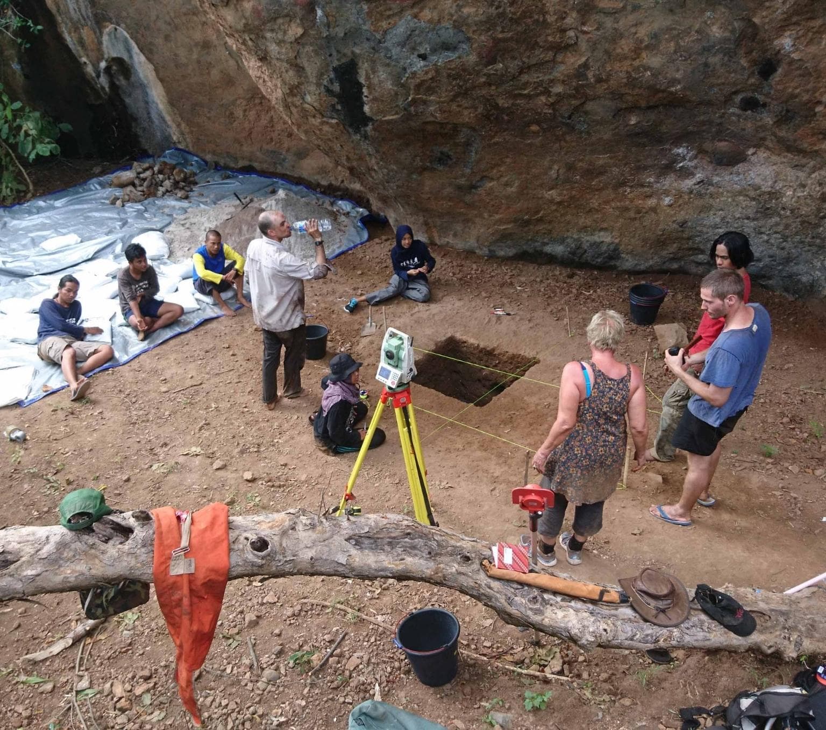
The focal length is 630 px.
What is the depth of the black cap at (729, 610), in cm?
279.3
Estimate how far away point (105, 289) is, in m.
7.355
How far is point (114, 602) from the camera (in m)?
2.822
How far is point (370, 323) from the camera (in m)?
6.762
